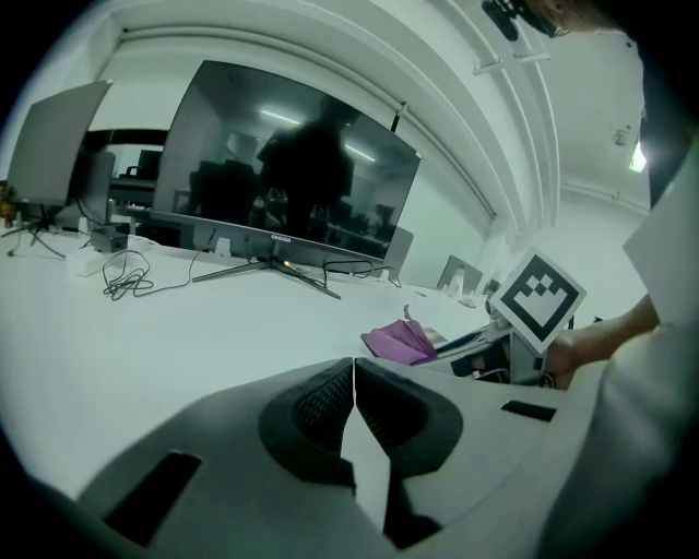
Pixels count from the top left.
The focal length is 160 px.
I'd like to know the distance between the spot at (391, 332) and the spot at (342, 197). In centimeters, please. Answer in JSON.
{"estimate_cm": 31.9}
In this picture, how far from the camera is the spot at (391, 332)? In centimeters, please. Answer in JSON.
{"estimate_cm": 21.6}
Please tell me the depth of the spot at (342, 197) as seen from the camera. In centimeters, please. Answer in JSON.
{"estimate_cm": 36.9}
Quick one: depth of the spot at (220, 364)? In centimeters, please. Answer in JSON.
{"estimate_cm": 14.2}
Compared with the spot at (449, 159), is the spot at (352, 286) closer to the camera? Answer in JSON.
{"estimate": true}
